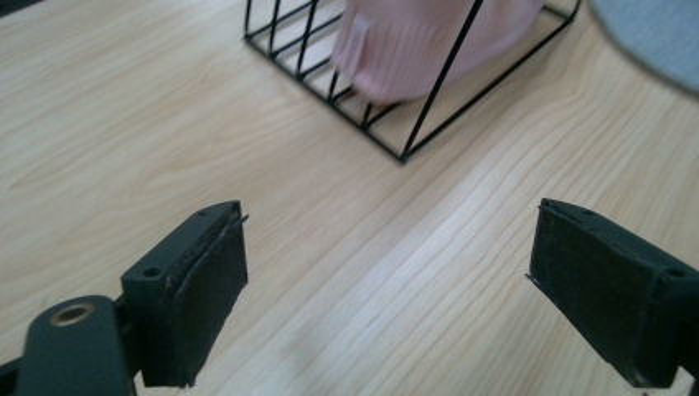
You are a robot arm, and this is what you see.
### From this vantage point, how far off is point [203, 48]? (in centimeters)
26.2

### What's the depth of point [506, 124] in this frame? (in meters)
0.217

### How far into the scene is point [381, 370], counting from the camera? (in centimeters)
15.0

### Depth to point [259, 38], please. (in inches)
10.5

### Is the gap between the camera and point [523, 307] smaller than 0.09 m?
no

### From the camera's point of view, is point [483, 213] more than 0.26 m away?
no

